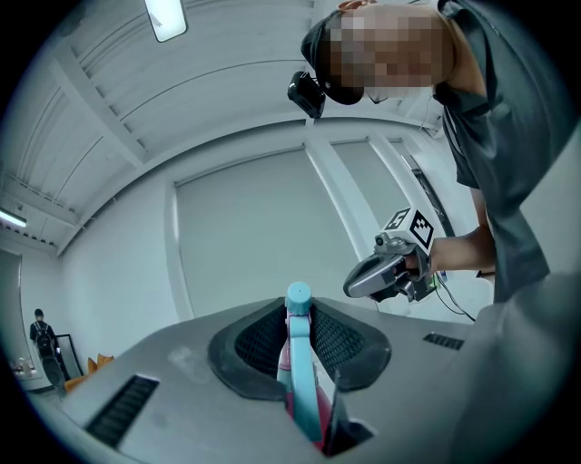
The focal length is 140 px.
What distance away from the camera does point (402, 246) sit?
184 millimetres

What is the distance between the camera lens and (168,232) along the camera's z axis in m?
0.970

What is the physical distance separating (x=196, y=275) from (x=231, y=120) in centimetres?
149.4

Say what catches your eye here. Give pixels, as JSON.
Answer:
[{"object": "bottle", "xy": [300, 362]}]

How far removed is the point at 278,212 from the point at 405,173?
5.197 feet

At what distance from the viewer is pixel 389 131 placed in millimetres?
1571

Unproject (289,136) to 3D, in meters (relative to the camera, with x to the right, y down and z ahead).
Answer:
(-0.024, -1.047, 1.307)

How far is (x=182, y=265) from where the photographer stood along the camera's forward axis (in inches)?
40.61

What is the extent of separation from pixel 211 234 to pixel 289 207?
738mm

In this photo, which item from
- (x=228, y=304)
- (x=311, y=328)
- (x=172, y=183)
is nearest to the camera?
(x=311, y=328)

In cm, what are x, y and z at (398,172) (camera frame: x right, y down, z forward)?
(134.4, -75.1, 137.3)

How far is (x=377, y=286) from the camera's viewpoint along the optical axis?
6.93 inches

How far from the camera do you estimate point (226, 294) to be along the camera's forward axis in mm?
1003

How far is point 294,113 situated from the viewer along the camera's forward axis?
1.146 m

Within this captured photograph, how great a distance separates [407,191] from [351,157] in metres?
0.812

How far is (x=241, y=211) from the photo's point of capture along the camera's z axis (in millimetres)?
1199

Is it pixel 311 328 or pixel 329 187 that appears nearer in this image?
pixel 311 328
